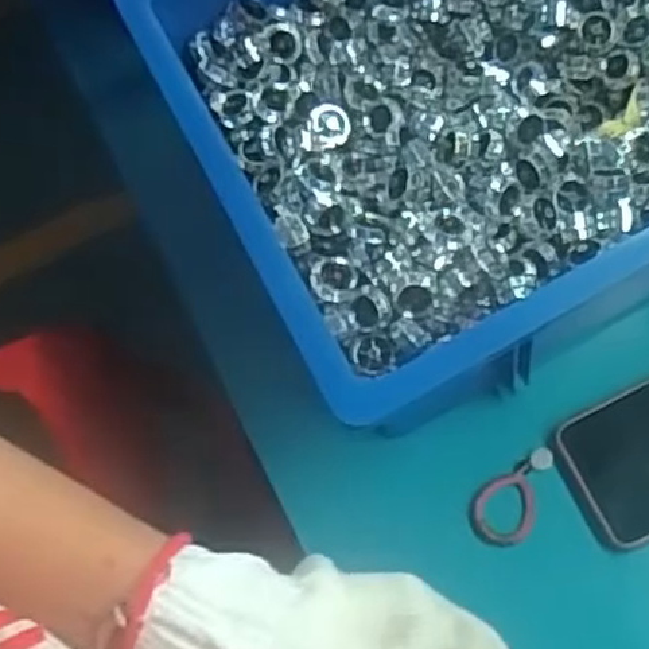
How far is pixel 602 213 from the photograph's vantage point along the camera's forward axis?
0.50 metres

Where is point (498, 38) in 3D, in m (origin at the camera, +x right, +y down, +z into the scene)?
(0.117, -0.191, 0.598)

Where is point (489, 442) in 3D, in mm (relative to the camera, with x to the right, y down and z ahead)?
(98, 69, 538)

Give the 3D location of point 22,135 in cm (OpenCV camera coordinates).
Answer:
(-59.7, -38.6, 198.6)

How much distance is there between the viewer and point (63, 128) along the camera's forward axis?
76.59 inches

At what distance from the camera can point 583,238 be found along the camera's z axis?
49.9cm

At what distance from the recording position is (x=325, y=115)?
575 mm

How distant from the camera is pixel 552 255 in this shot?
0.50 metres

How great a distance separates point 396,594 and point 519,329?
151 millimetres

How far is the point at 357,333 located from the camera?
0.49 meters

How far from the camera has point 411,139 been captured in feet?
1.72

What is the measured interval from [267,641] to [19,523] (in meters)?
0.10

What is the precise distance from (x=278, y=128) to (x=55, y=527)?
29.8 centimetres

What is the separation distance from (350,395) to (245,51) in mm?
257

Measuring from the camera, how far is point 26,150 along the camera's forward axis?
2.00 m

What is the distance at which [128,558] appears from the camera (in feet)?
1.16
